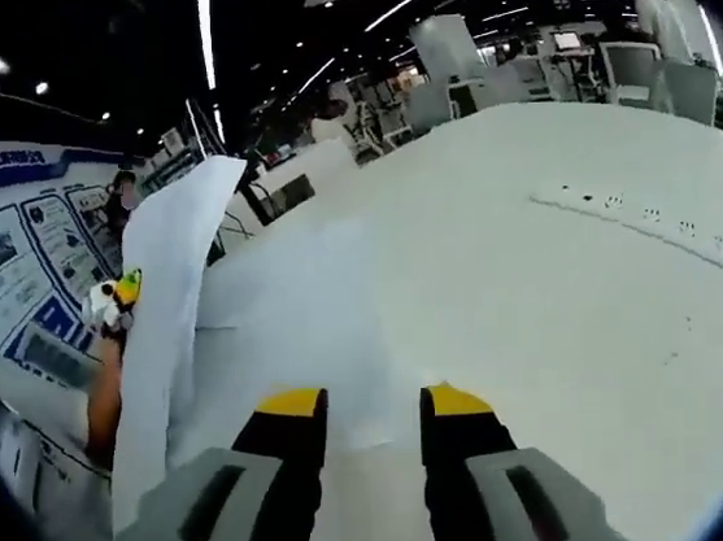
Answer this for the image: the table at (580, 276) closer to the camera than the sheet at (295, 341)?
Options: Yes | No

Yes

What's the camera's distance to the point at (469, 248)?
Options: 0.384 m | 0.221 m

0.221 m

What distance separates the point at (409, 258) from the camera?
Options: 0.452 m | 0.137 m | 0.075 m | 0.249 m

0.249 m

